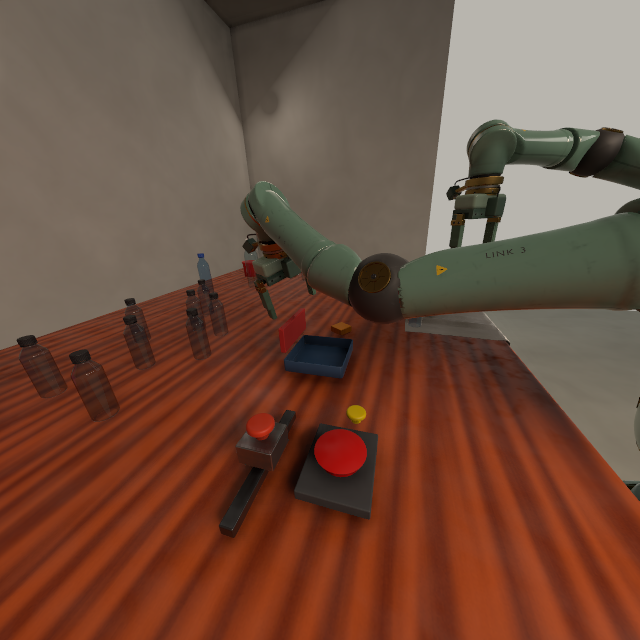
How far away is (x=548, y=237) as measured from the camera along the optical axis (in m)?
0.234

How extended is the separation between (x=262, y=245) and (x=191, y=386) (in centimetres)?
33.1

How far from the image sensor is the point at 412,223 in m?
2.211

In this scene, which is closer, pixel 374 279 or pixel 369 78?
pixel 374 279

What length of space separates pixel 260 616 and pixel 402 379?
40.2cm

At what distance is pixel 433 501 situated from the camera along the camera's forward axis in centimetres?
30.0

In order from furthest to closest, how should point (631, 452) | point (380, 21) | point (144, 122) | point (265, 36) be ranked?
1. point (265, 36)
2. point (380, 21)
3. point (144, 122)
4. point (631, 452)

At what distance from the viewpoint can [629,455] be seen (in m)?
1.159

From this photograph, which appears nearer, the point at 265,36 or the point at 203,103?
the point at 203,103

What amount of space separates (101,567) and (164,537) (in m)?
0.056

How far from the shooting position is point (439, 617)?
214mm

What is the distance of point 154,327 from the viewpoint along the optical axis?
84.5 cm

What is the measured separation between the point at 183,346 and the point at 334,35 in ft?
8.427

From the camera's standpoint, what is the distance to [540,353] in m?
2.007

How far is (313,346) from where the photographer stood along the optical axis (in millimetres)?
639

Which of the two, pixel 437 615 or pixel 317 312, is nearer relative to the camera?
pixel 437 615

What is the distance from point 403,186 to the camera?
2.127 m

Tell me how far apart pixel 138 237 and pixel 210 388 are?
4.594 ft

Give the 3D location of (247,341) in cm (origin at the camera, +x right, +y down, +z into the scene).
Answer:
(-20.8, 6.2, 71.9)

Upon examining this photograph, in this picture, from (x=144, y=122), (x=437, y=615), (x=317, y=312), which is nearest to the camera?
(x=437, y=615)

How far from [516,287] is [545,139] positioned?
1.684 ft

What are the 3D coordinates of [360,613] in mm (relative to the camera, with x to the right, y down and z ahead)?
(35, 255, 218)

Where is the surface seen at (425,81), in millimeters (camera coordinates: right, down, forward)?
(777, -1756, 1843)
